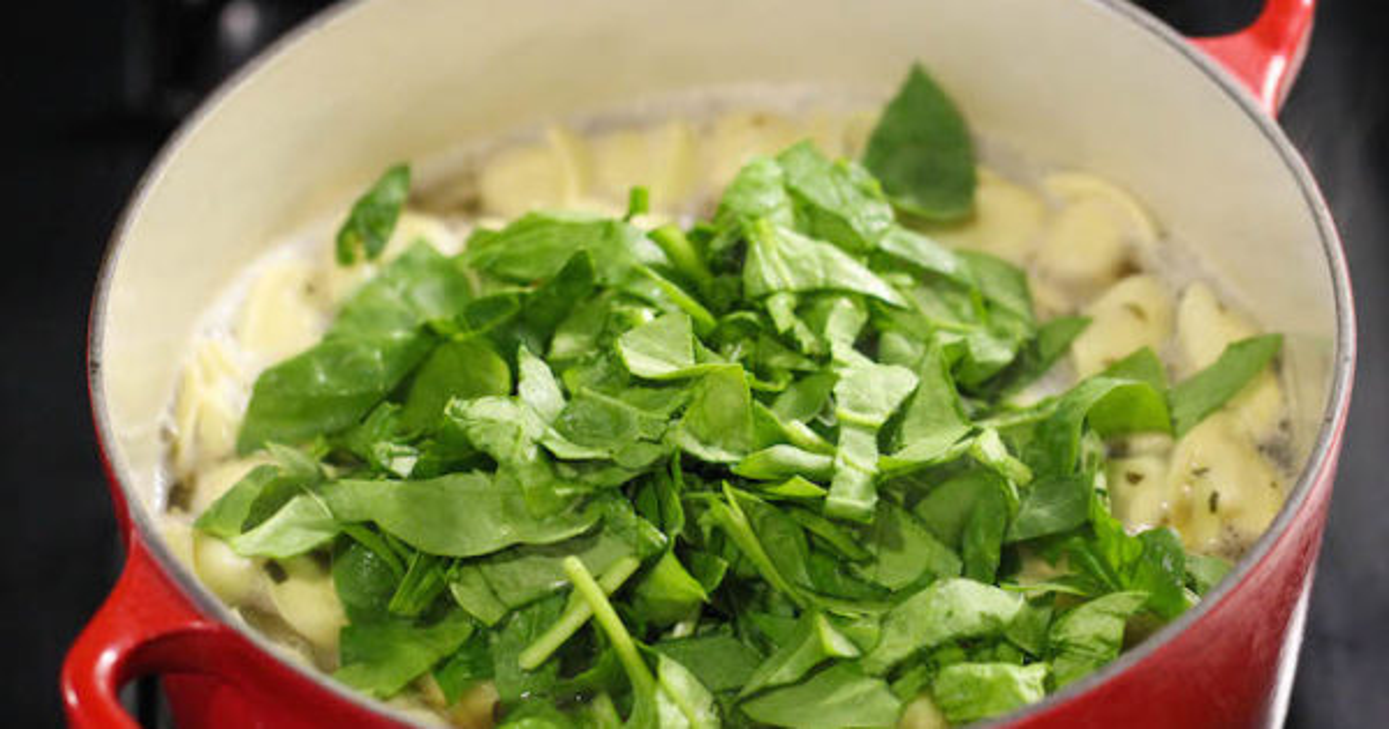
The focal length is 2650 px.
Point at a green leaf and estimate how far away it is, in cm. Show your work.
Position in the image: (454, 514)
Edge pixels: (325, 498), (591, 526)
Apparent span = sqrt((591 - 325)^2 + (526 - 498)^2) = 267 px
True span ≈ 5.5 cm
Depth = focal length * true span / apparent span = 2650 * 5.5 / 267 = 54.6 cm
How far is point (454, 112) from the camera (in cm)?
69.4
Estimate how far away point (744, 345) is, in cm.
58.1
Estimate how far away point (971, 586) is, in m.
0.530
